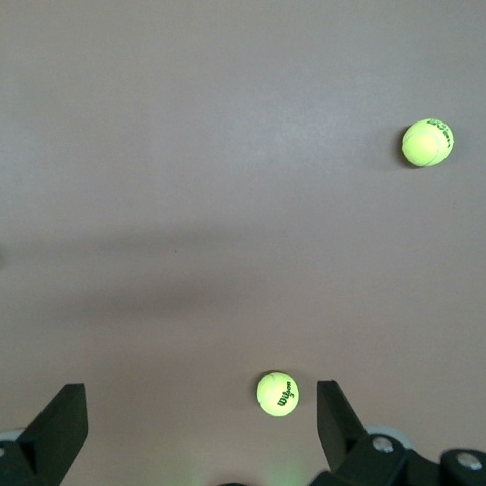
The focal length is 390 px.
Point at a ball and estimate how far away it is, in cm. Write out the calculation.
Pixel: (426, 144)
Opposite edges: (411, 126), (444, 159)
Span in pixels = sqrt((444 - 411)**2 + (159 - 126)**2) = 47 px
Actual span ~ 6.6 cm
Depth = focal length * actual span / span in pixels = 390 * 6.6 / 47 = 54.8 cm
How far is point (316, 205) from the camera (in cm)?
62.3
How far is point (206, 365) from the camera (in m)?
0.680
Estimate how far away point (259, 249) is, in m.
0.639
